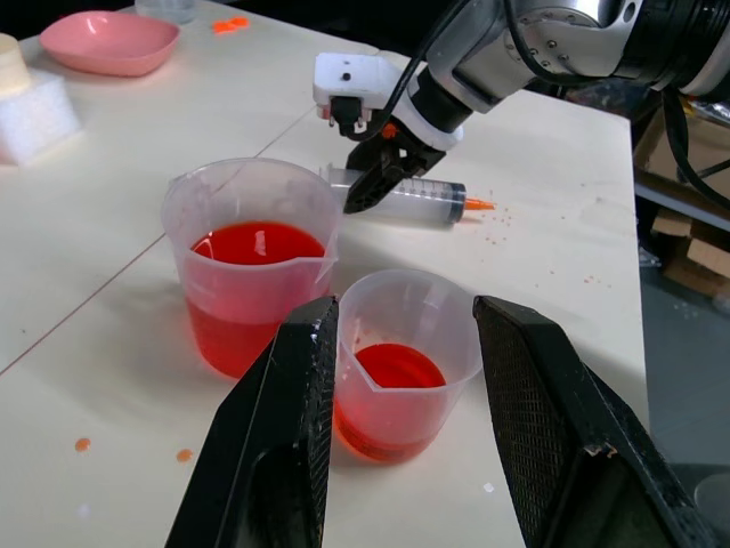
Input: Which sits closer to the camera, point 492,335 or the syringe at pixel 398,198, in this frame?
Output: Point 492,335.
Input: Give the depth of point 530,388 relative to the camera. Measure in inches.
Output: 2.8 in.
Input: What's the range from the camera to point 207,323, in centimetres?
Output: 25.1 cm.
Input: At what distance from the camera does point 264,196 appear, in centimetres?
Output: 28.4 cm.
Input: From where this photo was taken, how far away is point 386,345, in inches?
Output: 11.0 in.
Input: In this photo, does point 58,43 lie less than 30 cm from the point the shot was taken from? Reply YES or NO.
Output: NO.
